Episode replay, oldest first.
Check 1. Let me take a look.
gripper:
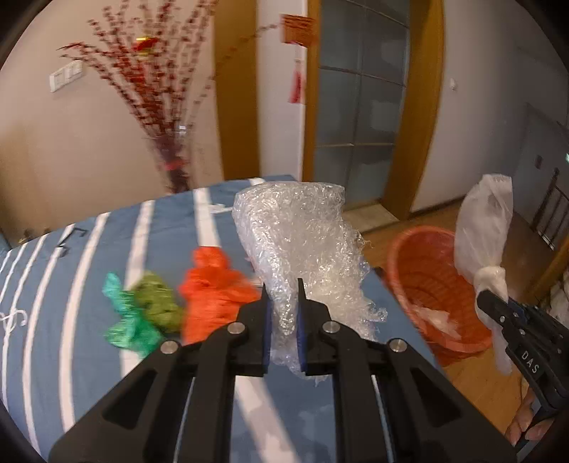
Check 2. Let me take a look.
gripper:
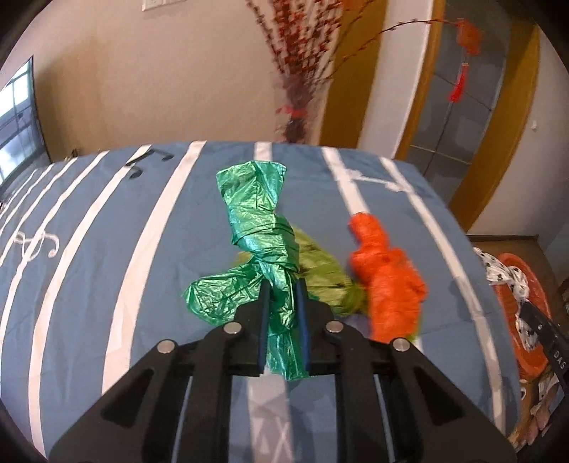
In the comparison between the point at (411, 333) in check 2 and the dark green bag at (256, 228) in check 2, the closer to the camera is the dark green bag at (256, 228) in check 2.
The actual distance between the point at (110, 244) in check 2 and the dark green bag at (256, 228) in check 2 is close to 208 millimeters.
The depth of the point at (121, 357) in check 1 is 177 millimeters.
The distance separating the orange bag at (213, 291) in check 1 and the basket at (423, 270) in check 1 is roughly 464 millimeters.
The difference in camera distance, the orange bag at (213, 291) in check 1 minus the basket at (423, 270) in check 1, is -206 millimeters.
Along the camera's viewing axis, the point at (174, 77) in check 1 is 345 millimeters out.
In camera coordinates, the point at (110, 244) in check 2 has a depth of 204 millimeters.
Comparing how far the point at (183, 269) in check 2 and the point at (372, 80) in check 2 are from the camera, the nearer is the point at (183, 269) in check 2.
